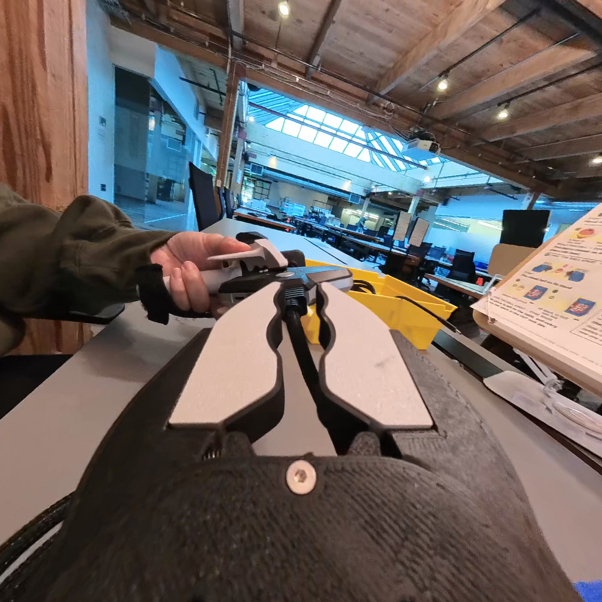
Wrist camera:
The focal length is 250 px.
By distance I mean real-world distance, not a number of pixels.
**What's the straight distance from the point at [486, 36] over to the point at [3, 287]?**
Approx. 496.2cm

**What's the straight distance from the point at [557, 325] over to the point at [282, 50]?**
Approx. 593.7cm

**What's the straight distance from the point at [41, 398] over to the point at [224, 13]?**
Approx. 578.8cm

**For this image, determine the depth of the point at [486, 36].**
Approx. 306.4cm

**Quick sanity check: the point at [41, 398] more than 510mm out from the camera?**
No

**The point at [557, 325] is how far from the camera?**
Approx. 35.4cm

